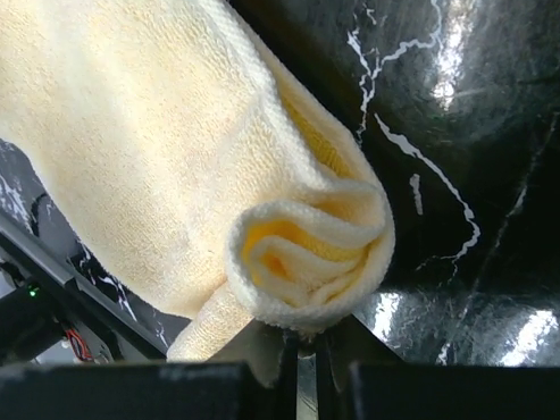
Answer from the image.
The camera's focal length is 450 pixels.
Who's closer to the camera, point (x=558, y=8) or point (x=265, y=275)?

point (x=558, y=8)

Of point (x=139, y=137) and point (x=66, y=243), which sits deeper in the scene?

point (x=66, y=243)

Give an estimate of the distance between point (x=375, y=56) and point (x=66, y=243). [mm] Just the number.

305

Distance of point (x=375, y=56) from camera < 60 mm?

No

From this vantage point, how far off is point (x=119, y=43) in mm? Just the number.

131

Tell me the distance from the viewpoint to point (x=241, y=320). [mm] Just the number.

153

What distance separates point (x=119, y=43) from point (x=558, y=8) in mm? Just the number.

110

